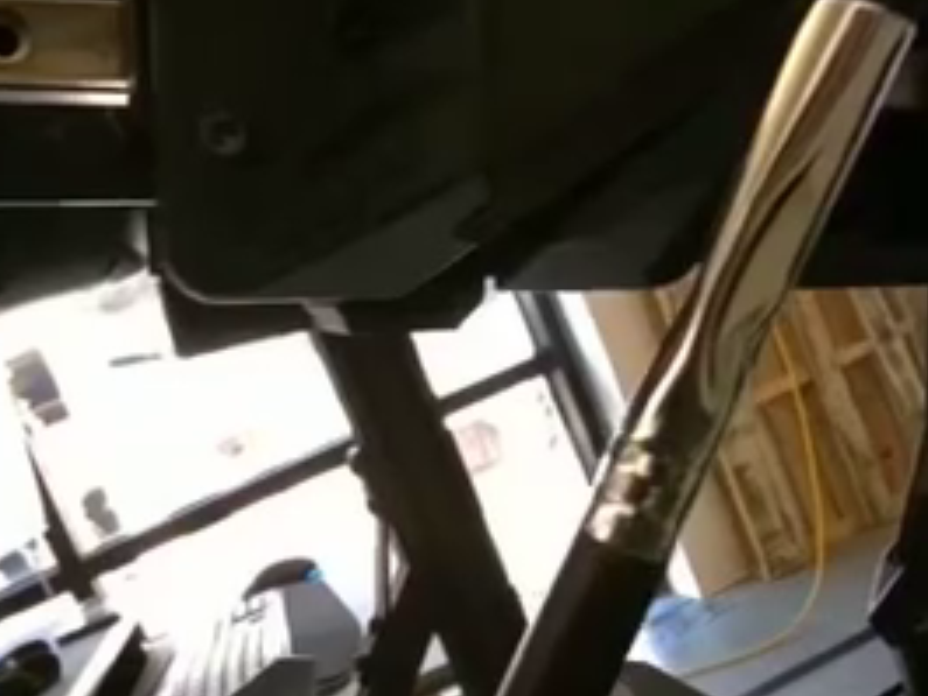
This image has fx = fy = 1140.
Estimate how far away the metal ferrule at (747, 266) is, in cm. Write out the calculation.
Actual size ≈ 4.1 cm
Edge pixels: (617, 550), (869, 3)
Apparent size = sqrt((869 - 617)^2 + (550 - 3)^2) = 602 px
Distance from the camera = focal length * actual size / apparent size = 1140 * 4.1 / 602 = 7.8 cm
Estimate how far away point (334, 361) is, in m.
0.499
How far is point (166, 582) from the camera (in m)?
3.175
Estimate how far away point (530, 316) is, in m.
3.455
